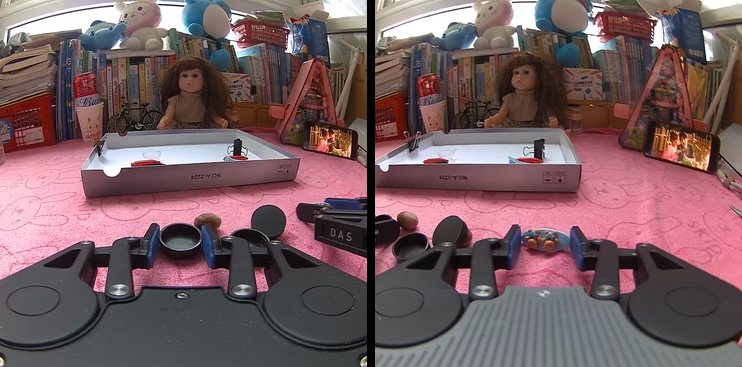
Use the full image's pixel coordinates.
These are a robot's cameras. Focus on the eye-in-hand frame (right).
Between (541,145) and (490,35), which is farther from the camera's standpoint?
(490,35)

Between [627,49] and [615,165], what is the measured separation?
45.6 cm

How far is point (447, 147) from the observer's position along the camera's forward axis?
40.3 centimetres

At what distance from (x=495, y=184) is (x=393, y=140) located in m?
0.532

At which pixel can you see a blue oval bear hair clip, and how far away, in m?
[545, 240], 0.147 m

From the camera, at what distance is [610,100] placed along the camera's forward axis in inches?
23.20

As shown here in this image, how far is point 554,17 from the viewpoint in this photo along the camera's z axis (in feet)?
1.647

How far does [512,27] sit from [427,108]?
0.367 meters

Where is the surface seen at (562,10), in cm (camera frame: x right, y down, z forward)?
(2.3, -53.8, 49.5)

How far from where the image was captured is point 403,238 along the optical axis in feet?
0.445

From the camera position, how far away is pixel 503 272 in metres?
0.138

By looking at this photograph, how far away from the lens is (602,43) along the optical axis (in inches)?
24.95

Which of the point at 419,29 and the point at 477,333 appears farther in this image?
the point at 419,29

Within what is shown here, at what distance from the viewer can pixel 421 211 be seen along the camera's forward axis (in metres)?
0.190

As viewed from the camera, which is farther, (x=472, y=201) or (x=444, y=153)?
(x=444, y=153)

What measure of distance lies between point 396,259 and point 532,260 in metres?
0.113

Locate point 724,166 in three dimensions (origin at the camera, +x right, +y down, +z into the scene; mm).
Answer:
(342, -32, 330)

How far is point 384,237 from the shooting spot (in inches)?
5.00
